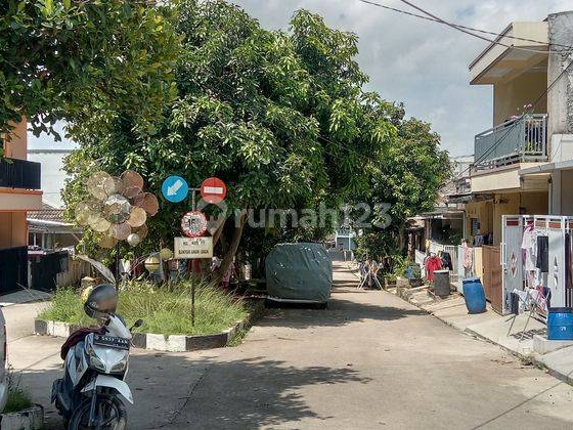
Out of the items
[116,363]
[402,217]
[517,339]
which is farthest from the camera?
[402,217]

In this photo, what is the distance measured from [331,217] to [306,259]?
5.85 meters

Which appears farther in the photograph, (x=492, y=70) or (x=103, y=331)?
(x=492, y=70)

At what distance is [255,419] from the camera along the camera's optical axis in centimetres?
690

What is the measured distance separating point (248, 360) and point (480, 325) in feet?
21.1

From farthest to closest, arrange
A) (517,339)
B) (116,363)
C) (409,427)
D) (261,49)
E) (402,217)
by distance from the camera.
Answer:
(402,217)
(261,49)
(517,339)
(409,427)
(116,363)

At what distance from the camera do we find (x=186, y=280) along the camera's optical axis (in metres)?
15.9

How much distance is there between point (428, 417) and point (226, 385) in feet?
8.98

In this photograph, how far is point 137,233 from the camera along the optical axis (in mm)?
14073

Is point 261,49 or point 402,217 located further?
point 402,217

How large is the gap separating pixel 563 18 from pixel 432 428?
12245 mm

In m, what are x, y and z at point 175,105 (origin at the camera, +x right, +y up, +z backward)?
(-2.30, 2.26, -13.97)

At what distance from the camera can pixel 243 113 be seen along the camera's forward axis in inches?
567

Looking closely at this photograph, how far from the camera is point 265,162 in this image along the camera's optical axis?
1354cm

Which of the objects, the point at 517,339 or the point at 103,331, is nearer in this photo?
the point at 103,331

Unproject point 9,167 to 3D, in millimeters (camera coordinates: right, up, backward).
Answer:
(-8001, 1376, -19524)

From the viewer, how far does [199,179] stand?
14.0m

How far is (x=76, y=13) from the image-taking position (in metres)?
5.57

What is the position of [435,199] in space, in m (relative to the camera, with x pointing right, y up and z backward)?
(6.73, 0.72, -30.34)

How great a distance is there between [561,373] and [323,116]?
8.95 m

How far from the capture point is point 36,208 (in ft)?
68.6

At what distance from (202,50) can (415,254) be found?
65.0 ft

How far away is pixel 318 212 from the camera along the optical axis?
23.2 meters
